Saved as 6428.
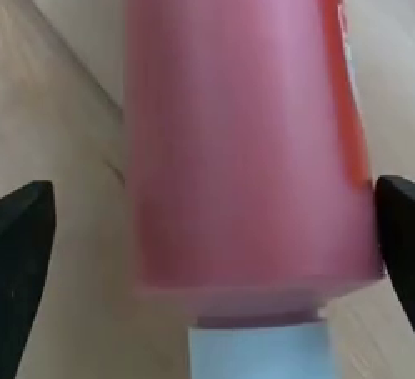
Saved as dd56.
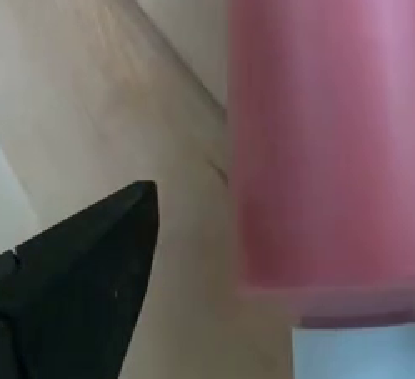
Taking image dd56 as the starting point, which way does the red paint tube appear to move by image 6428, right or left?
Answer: left
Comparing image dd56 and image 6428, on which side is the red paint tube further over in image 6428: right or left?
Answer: left
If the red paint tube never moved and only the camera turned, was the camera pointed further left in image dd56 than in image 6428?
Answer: yes
